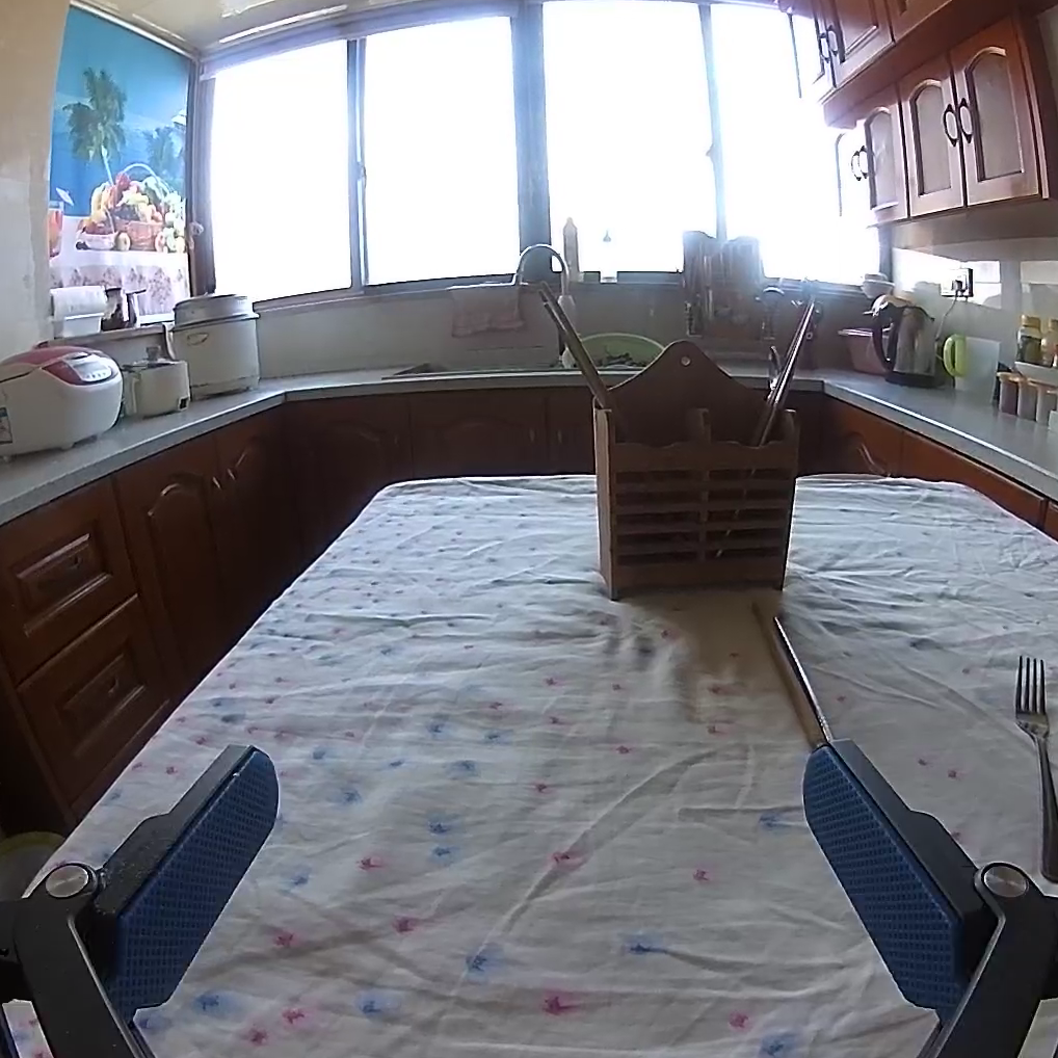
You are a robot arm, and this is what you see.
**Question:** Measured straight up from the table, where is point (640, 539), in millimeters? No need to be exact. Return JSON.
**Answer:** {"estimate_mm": 42}

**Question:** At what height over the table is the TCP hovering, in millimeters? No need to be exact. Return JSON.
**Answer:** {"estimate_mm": 122}

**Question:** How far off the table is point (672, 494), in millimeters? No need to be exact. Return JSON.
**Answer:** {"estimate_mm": 75}

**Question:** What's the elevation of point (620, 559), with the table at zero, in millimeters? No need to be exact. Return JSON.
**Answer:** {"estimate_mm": 28}

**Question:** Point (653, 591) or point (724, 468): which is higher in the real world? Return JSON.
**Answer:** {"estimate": "point (724, 468)"}

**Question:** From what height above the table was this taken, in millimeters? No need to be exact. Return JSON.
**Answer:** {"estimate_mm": 203}

